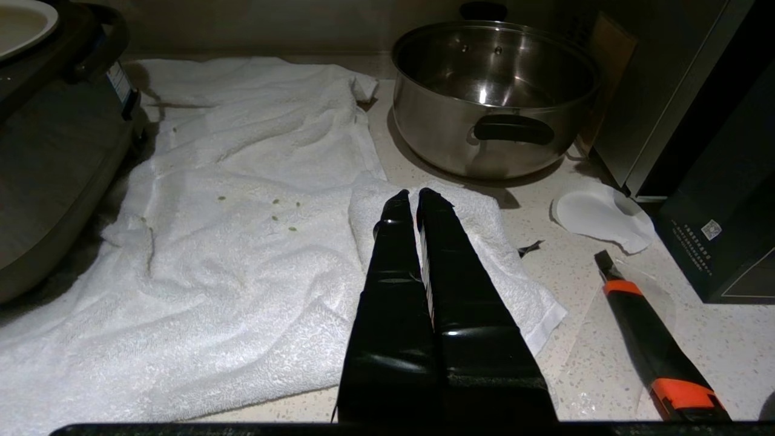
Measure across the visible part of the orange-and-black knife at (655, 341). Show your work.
True size ≈ 3.9 cm
Edge pixels: (631, 358), (670, 332)
Size in the image = √((670 − 631)² + (358 − 332)²) = 47 px
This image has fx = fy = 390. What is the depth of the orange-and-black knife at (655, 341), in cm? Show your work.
Distance = focal length × true size ÷ size in the image = 390 × 3.9 ÷ 47 = 32.4 cm
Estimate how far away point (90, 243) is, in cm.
38.9
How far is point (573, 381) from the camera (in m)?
0.32
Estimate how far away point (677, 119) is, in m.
0.37
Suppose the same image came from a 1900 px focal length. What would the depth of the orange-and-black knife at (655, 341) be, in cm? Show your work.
Distance = focal length × true size ÷ size in the image = 1900 × 3.9 ÷ 47 = 157.7 cm
